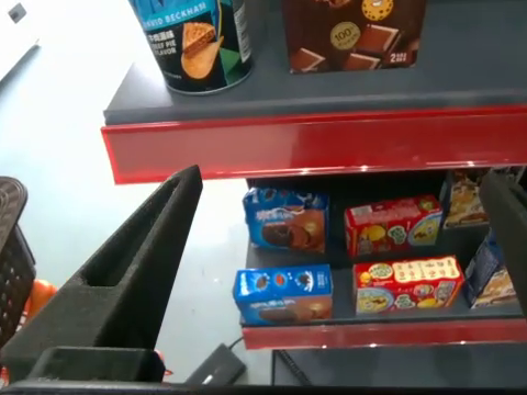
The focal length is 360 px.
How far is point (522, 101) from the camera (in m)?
0.231
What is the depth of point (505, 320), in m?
0.547
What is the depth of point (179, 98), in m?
0.256
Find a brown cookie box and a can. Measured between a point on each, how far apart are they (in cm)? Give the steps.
Brown cookie box: pixel (347, 37), depth ≈ 23.7 cm
Can: pixel (193, 27), depth ≈ 22.2 cm
Difference in the image plane ≈ 9.7 cm
Depth difference = 23.7 - 22.2 = 1.5 cm
Distance = sqrt(difference in the image plane^2 + depth difference^2) = sqrt(9.7^2 + 1.5^2) = 9.8 cm
